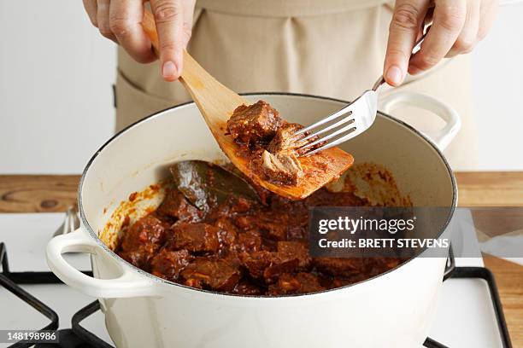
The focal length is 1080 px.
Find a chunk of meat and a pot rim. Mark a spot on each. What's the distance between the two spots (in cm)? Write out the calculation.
Chunk of meat: at (268, 264), depth ~ 76.5 cm
Pot rim: at (234, 294), depth ~ 62.8 cm
Gap across the image ~ 2.2 cm
Depth gap = 76.5 - 62.8 = 13.7 cm
Straight-line distance = sqrt(gap across the image**2 + depth gap**2) = sqrt(2.2**2 + 13.7**2) = 13.9 cm
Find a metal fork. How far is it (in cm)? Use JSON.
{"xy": [346, 118], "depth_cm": 70.8}
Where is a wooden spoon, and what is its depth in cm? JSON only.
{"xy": [222, 111], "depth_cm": 76.3}
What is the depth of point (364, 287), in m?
0.634
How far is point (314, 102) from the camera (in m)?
0.828
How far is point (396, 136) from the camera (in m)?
0.807
